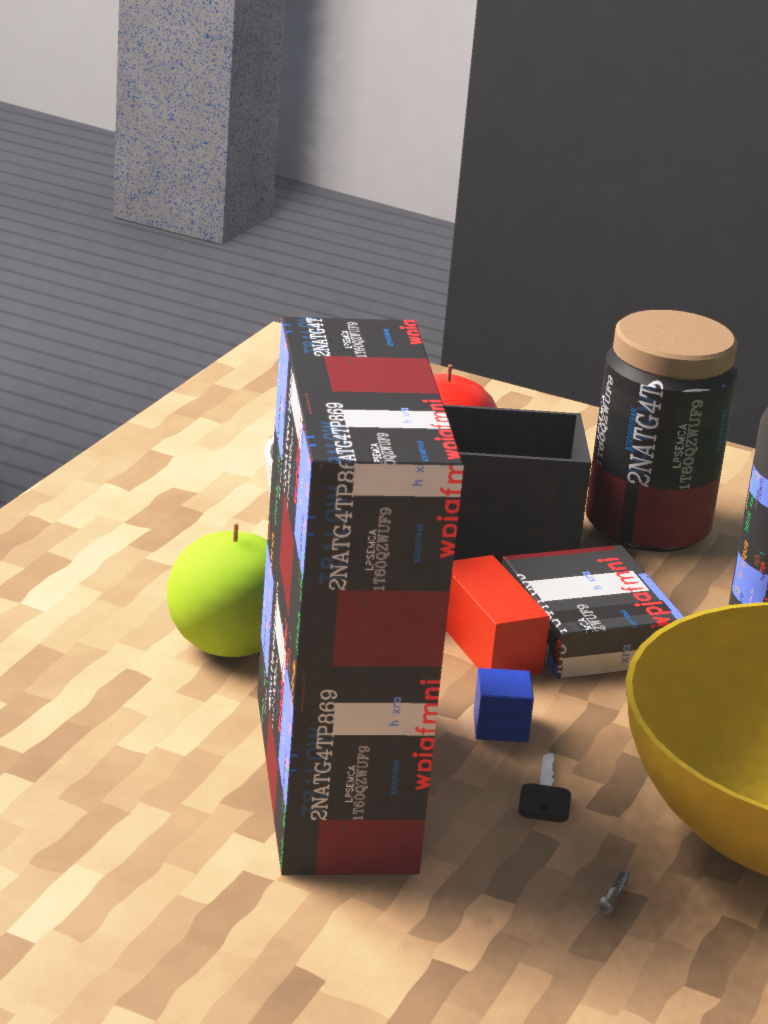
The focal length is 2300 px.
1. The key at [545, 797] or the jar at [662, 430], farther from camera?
the jar
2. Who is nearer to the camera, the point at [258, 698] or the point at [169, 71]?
the point at [258, 698]
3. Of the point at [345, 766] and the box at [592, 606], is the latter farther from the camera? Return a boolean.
true
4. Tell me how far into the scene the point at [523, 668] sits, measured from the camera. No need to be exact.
approximately 1.2 meters
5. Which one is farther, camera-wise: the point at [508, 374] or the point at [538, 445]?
the point at [508, 374]
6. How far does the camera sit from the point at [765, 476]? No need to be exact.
approximately 1.2 meters
